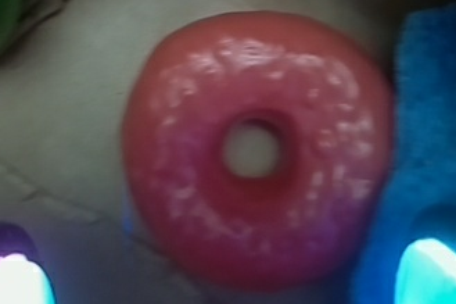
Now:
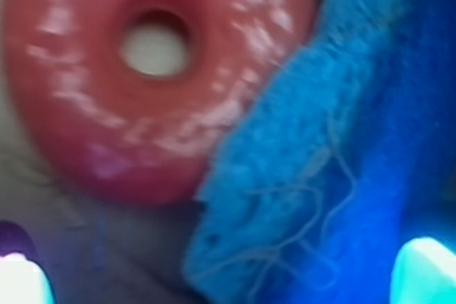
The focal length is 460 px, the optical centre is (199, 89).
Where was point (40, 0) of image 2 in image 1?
[144, 127]
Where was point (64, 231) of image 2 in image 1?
[181, 300]
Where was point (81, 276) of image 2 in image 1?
out of view
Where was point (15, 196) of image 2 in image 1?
[139, 274]
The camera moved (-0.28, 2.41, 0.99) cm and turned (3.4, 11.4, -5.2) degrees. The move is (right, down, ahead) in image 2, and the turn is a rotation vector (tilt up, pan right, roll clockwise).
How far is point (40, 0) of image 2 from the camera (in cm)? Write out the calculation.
Match in image 1: (144, 127)
Lens distortion: small
Corrected for the turn = (144, 127) rotated by (-3.4, -11.4, 5.2) degrees = (42, 147)
Shift in y = 147 - 0 = 147 px
Pixels from centre = 147 - 89 = 58 px
Depth = (focal length * move down - pixels from centre * move ahead) / shift = (460 * 2.41 - 58 * 0.99) / 147 = (1108.6 - 57.42) / 147 = 1051.18 / 147 = 7.2 cm
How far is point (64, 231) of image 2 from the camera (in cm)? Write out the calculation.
Match in image 1: (181, 300)
Lens distortion: small
Corrected for the turn = (181, 300) rotated by (-3.4, -11.4, 5.2) degrees = (64, 335)
Shift in y = 335 - 231 = 104 px
Pixels from centre = 335 - 89 = 246 px
Depth = (focal length * move down - pixels from centre * move ahead) / shift = (460 * 2.41 - 246 * 0.99) / 104 = (1108.6 - 243.54) / 104 = 865.06 / 104 = 8.3 cm
